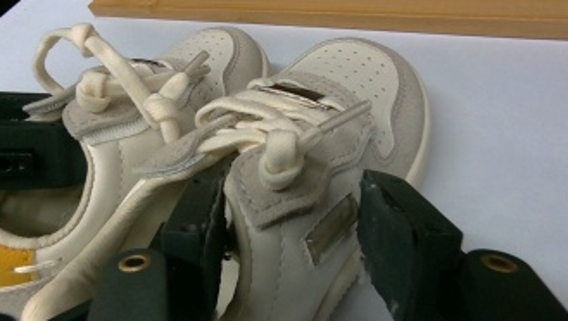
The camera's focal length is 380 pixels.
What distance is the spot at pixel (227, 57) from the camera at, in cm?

16.8 cm

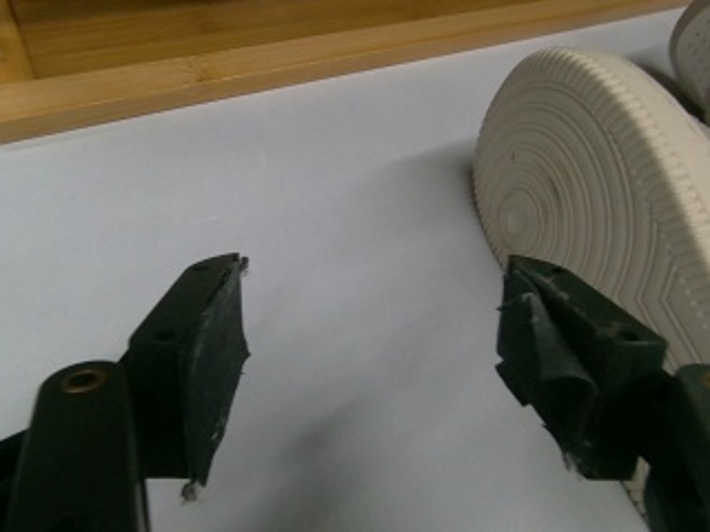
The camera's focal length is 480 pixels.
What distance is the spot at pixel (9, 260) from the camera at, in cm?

14.4 cm

